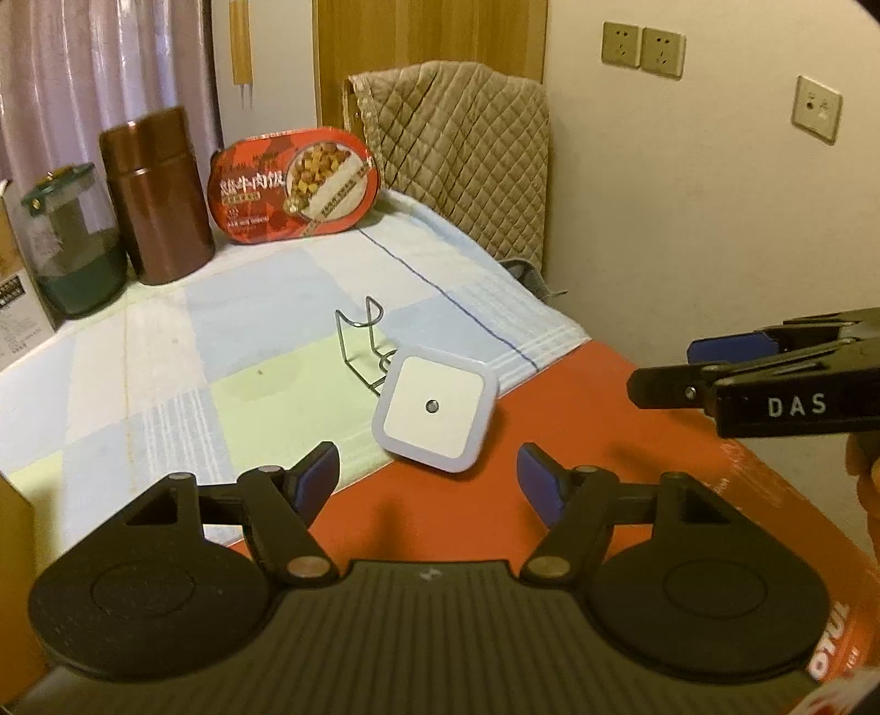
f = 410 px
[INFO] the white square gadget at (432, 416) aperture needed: 63 mm.
